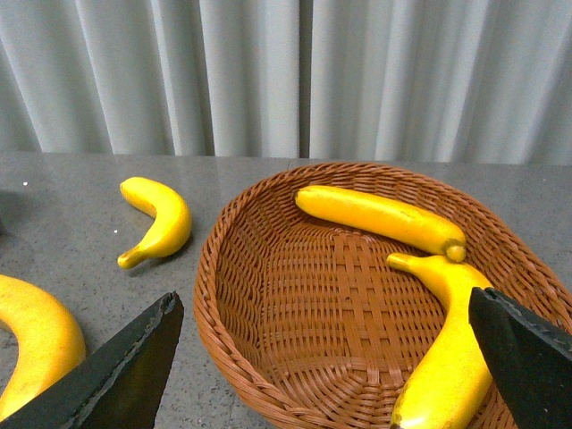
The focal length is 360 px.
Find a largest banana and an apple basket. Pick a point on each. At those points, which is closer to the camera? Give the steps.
Largest banana: pixel (396, 219), depth: about 36.0 cm
Apple basket: pixel (316, 331), depth: about 28.0 cm
Depths: 28.0 < 36.0
Closer: apple basket
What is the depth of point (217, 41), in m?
0.56
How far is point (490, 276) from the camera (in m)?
0.30
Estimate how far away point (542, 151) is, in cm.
62.2
